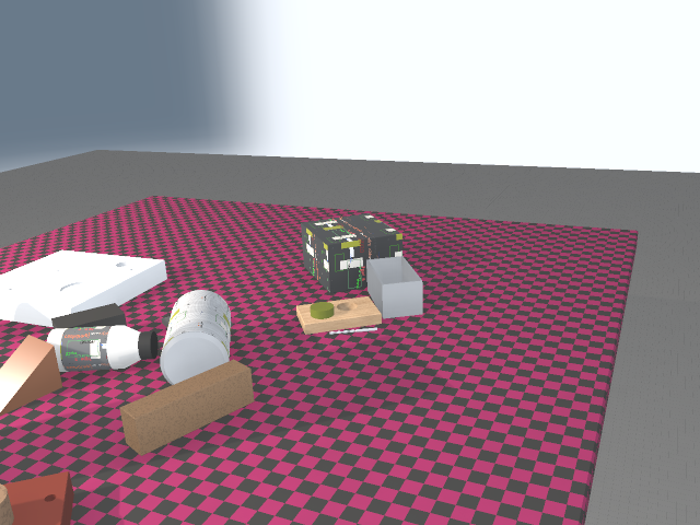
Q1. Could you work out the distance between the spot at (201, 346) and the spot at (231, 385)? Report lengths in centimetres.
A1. 5.4

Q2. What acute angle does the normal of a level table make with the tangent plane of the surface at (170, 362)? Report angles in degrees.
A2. 0

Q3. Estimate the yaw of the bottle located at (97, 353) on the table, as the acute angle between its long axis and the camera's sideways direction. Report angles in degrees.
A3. 2

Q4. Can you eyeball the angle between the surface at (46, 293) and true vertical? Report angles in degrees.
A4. 90

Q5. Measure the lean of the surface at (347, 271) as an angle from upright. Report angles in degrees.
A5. 0

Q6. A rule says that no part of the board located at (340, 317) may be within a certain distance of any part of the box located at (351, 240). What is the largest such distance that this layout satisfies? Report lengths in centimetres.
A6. 5.6

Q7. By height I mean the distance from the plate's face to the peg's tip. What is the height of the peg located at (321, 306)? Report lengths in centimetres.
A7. 1.0

